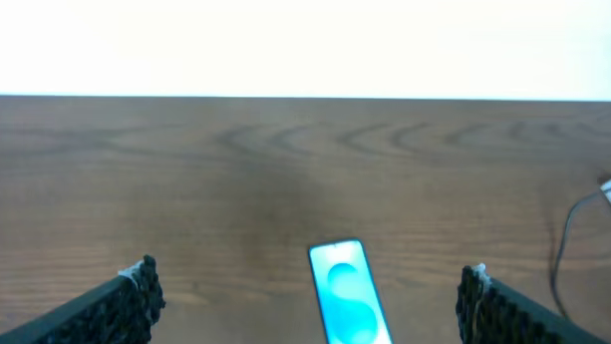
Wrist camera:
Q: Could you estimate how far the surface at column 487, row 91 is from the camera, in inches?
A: Approximately 24.9 in.
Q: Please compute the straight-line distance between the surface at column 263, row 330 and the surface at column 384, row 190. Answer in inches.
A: Close to 10.3 in.
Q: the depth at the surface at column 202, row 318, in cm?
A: Estimated at 37.7 cm.
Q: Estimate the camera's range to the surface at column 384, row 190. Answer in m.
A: About 0.500 m.
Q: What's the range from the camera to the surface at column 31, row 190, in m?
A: The camera is 0.446 m from the surface at column 31, row 190.
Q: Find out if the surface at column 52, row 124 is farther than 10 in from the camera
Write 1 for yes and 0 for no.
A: 1
